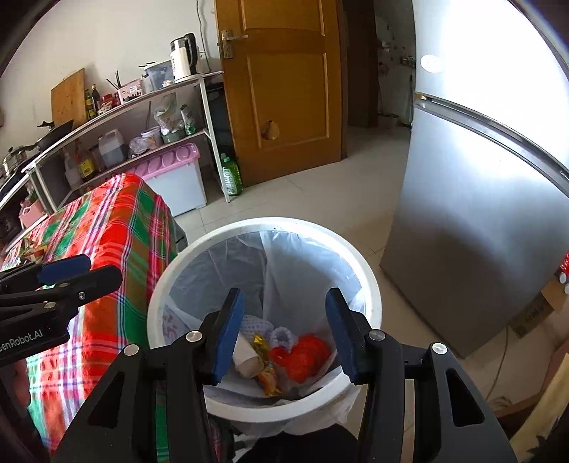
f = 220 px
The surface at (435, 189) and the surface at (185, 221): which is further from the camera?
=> The surface at (185, 221) is the farther one.
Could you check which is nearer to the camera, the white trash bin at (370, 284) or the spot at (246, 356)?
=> Going with the white trash bin.
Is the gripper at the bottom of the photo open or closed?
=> The gripper is open.
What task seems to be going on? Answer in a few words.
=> Putting rubbish in a bin
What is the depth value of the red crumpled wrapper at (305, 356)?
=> 24.6 centimetres from the camera.
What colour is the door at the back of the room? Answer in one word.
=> Brown
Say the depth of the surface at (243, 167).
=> Its depth is about 123.1 centimetres.
